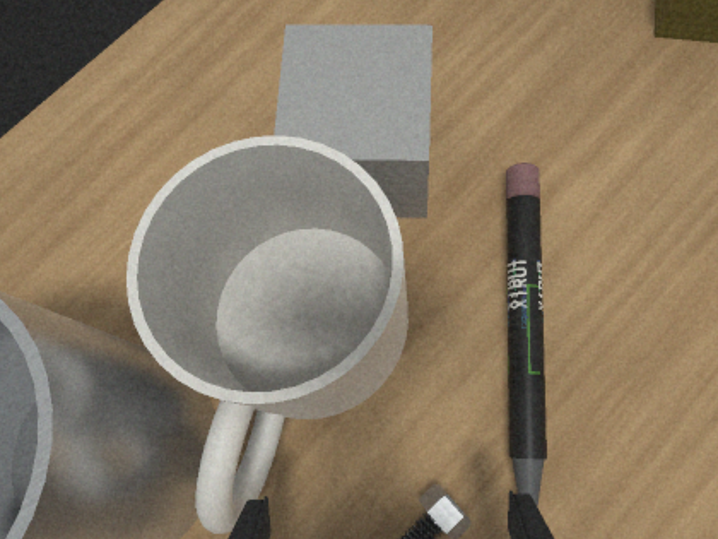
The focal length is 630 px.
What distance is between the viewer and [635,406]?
0.226 m

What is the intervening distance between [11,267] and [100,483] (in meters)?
0.152

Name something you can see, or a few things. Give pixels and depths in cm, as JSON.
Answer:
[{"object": "marker", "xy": [525, 329], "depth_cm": 22.5}, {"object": "block", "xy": [363, 101], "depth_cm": 21.2}, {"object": "mug", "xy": [267, 298], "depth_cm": 24.7}, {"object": "bolt", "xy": [423, 533], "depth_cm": 21.1}]

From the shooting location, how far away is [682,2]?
24.6 cm

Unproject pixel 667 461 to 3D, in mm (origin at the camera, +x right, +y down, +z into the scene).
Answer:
(110, 68, 220)

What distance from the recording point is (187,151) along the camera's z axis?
273 millimetres

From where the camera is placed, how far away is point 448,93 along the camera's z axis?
0.884 feet

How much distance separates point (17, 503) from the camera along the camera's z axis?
23.3cm

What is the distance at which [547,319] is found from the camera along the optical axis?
238mm

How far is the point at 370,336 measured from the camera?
0.166 metres

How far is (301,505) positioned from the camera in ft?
0.747

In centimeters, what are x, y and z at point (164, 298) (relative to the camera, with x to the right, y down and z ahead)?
(-5.9, 0.9, 19.6)
